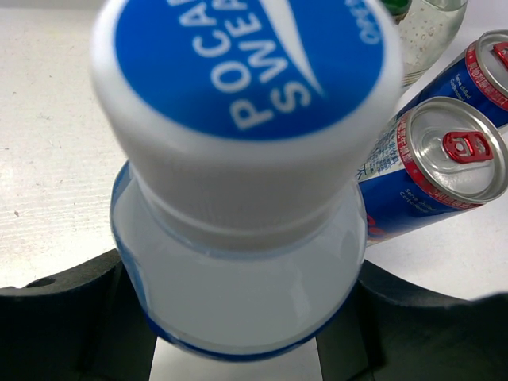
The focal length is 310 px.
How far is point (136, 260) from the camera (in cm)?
8.0
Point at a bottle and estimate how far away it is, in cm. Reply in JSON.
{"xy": [246, 119], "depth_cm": 5.0}
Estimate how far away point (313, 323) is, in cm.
8.0
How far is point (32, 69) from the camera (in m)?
0.248
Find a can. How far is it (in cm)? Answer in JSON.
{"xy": [436, 166], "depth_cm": 12.8}
